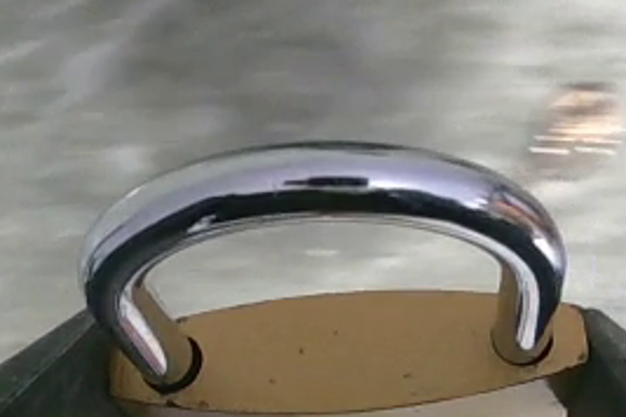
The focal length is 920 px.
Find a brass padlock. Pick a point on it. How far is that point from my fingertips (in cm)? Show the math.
Where the fingertips would meet: at (363, 321), depth: about 14.9 cm
Brass padlock: at (348, 387), depth: about 13.0 cm
Ahead = object depth - fingertip depth = 13.0 - 14.9 = -1.9 cm
Right of the fingertips: about -0.1 cm
Down from the fingertips: about 0.7 cm
Total distance = sqrt(ahead^2 + right^2 + down^2) = sqrt((-1.9)^2 + (-0.1)^2 + 0.7^2) = 2.0 cm
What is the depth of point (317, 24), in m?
0.194
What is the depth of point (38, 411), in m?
0.099
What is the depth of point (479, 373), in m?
0.131
